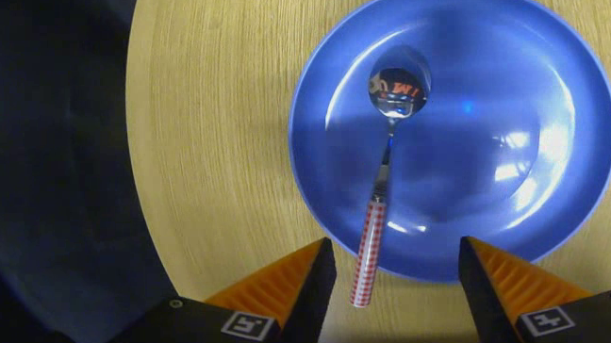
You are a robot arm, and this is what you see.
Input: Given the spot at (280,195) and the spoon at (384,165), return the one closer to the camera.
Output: spoon at (384,165)
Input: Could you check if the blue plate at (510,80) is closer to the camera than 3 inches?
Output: no
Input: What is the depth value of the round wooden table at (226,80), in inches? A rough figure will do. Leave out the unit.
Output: 10
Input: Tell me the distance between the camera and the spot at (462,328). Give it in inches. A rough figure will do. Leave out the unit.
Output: 9
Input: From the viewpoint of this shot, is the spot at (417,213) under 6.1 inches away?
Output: no
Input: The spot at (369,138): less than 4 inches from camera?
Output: no
